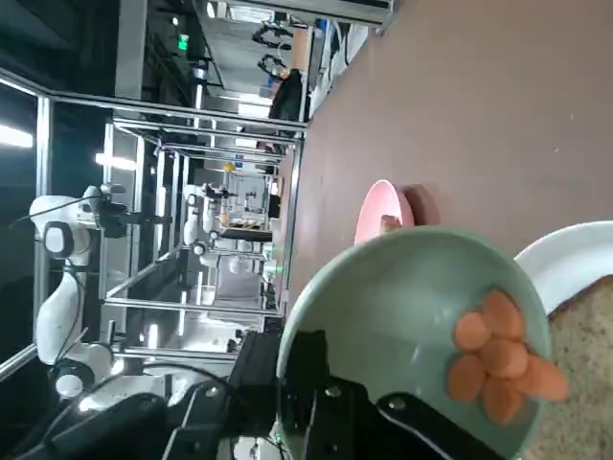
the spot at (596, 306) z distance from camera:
0.16 m
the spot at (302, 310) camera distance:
0.14 m
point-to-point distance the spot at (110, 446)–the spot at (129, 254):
3.91 m
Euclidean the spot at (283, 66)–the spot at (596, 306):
3.14 m
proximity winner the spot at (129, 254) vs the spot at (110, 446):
the spot at (110, 446)
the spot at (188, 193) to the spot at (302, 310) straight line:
3.47 m
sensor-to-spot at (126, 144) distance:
3.73 m
